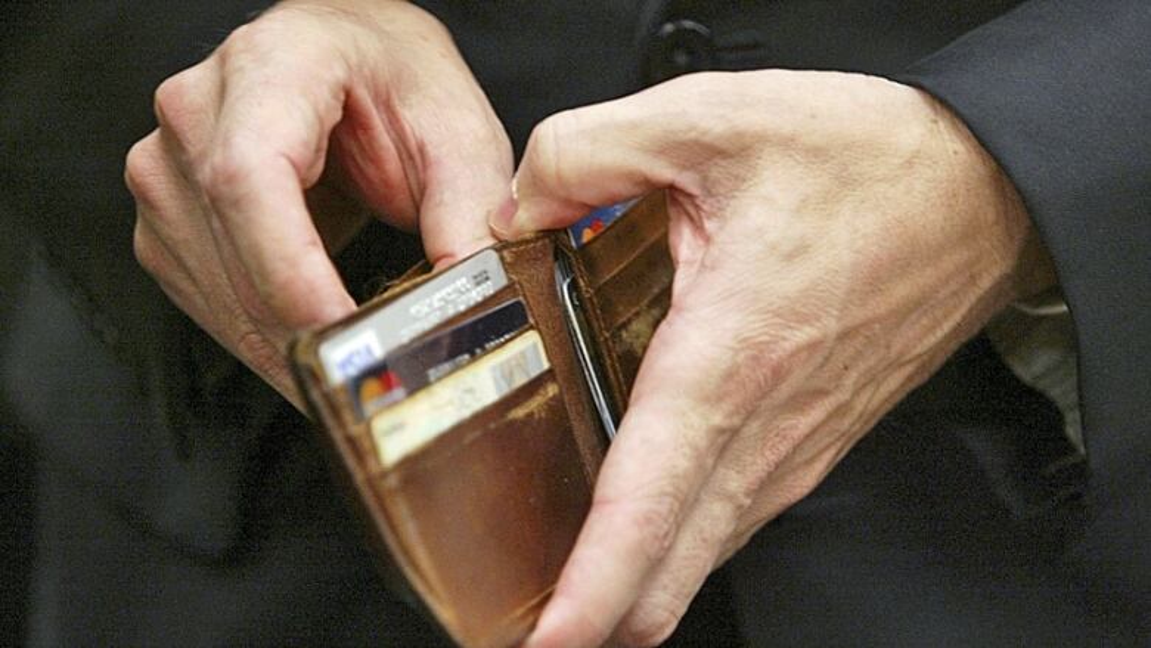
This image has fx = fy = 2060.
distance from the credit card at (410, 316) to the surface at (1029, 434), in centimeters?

Approx. 35.3 centimeters.

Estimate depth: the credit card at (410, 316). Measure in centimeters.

Approx. 67.3 centimeters.

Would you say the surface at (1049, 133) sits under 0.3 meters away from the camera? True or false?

False.

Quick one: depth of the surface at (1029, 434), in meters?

Approx. 0.912 meters.

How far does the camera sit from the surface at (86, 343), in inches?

Approx. 36.7 inches.

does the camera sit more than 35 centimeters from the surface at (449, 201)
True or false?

True.

